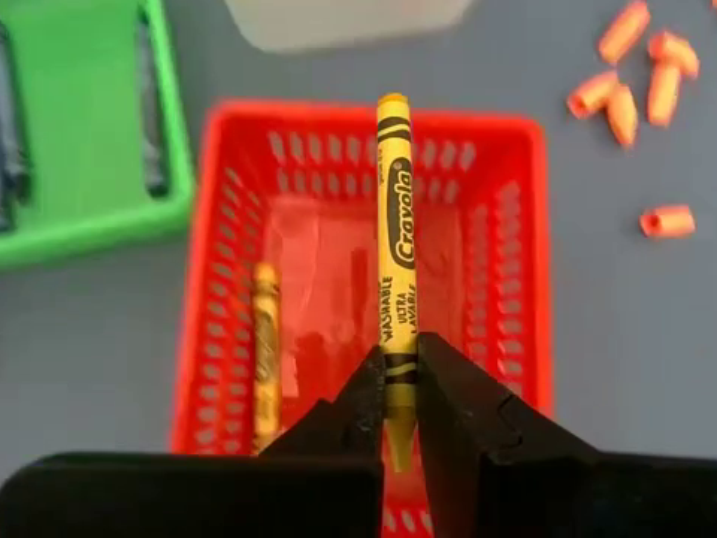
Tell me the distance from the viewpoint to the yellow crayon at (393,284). The yellow crayon at (393,284) lies at roughly 10.4 cm from the camera.
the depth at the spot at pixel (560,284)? In camera coordinates, the spot at pixel (560,284) has a depth of 21.4 cm.
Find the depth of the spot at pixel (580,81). The camera depth at the spot at pixel (580,81) is 23.3 cm.
